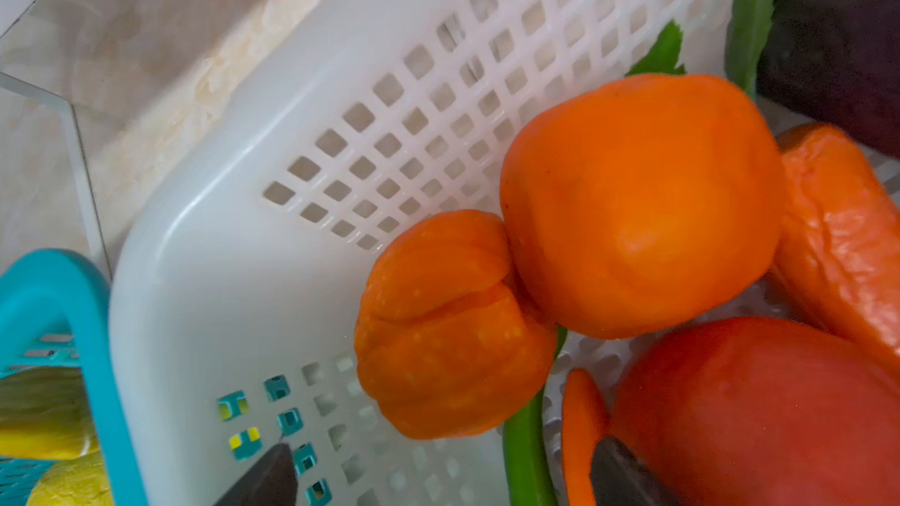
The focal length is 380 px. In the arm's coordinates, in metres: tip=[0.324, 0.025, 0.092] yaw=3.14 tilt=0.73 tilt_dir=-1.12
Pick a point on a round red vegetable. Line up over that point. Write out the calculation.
Round red vegetable: at (799, 450)
Where the gripper would land: (459, 440)
Offset right in the picture ≈ 0.076 m
Offset up in the picture ≈ 0.006 m, ignoring height (the point only appears below the landing spot because of the viewpoint)
Picture right, in the arm's axes = (cos(yaw), sin(yaw)) = (cos(3.14), sin(3.14)) = (-1.000, 0.002)
Picture up, in the arm's axes = (-sin(yaw), cos(yaw)) = (-0.002, -1.000)
Move = offset right × picture right + offset up × picture up = 0.076 × (-1.000, 0.002) + 0.006 × (-0.002, -1.000) = (-0.076, -0.006) m
Target = tip + move = (0.324, 0.025) + (-0.076, -0.006) = (0.248, 0.019) m
Distance to move = √((-0.076)² + (-0.006)²) = 0.076 m
Lined up before moving (within 0.02 m)? 0.076 ≥ 0.02, so no
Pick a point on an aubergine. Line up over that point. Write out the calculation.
Aubergine: at (887, 66)
Where the gripper would land: (459, 440)
Offset right in the picture ≈ 0.113 m
Offset up in the picture ≈ 0.091 m
Picture right, in the arm's axes = (cos(yaw), sin(yaw)) = (cos(3.14), sin(3.14)) = (-1.000, 0.002)
Picture up, in the arm's axes = (-sin(yaw), cos(yaw)) = (-0.002, -1.000)
Move = offset right × picture right + offset up × picture up = 0.113 × (-1.000, 0.002) + 0.091 × (-0.002, -1.000) = (-0.113, -0.091) m
Target = tip + move = (0.324, 0.025) + (-0.113, -0.091) = (0.211, -0.066) m
Distance to move = √((-0.113)² + (-0.091)²) = 0.145 m
Lined up before moving (within 0.02 m)? 0.145 ≥ 0.02, so no
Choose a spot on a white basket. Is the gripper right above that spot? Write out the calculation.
White basket: at (267, 272)
Where the gripper would land: (459, 440)
Offset right in the picture ≈ -0.057 m
Offset up in the picture ≈ 0.045 m
Picture right, in the arm's axes = (cos(yaw), sin(yaw)) = (cos(3.14), sin(3.14)) = (-1.000, 0.002)
Picture up, in the arm's axes = (-sin(yaw), cos(yaw)) = (-0.002, -1.000)
Move = offset right × picture right + offset up × picture up = -0.057 × (-1.000, 0.002) + 0.045 × (-0.002, -1.000) = (0.057, -0.045) m
Target = tip + move = (0.324, 0.025) + (0.057, -0.045) = (0.381, -0.020) m
Distance to move = √(0.057² + (-0.045)²) = 0.073 m
Lined up (within 0.02 m)? 0.073 ≥ 0.02, so no
